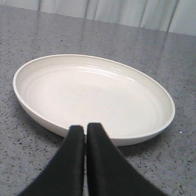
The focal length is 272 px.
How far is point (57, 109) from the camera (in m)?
0.32
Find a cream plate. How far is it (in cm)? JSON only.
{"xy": [95, 90], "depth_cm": 37.1}
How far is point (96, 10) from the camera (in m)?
0.76
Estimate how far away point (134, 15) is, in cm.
76.9
